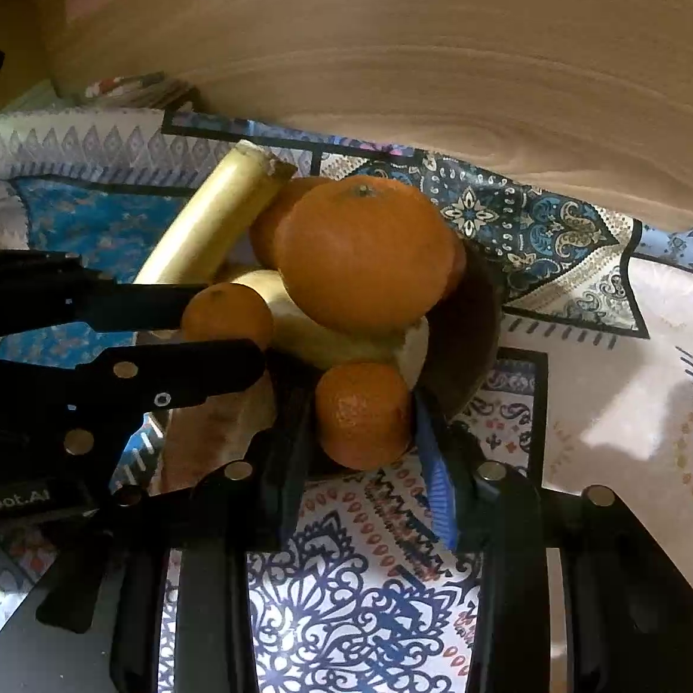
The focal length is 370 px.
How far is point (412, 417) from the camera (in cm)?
11.4
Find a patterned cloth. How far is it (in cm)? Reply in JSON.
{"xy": [647, 373], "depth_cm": 15.4}
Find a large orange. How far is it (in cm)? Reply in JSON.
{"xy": [365, 249], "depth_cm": 11.0}
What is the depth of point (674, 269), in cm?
19.3
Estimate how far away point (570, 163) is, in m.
0.215
